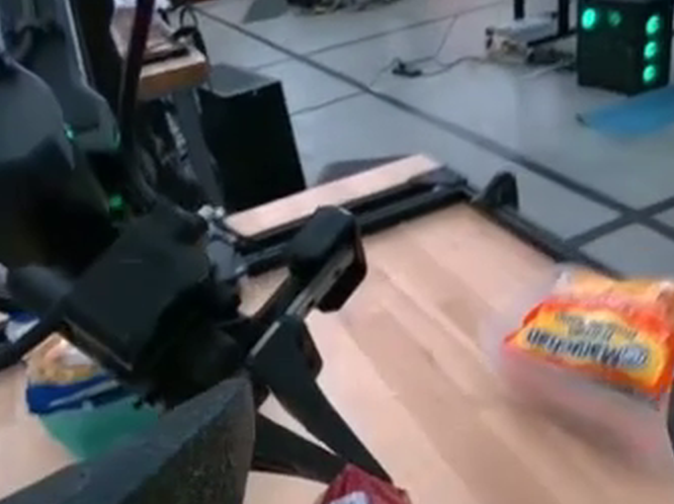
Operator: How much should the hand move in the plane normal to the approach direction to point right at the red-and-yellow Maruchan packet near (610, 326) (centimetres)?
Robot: right: 14.9, down: 13.5
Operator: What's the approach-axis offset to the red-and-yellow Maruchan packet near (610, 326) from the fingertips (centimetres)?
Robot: 35.8
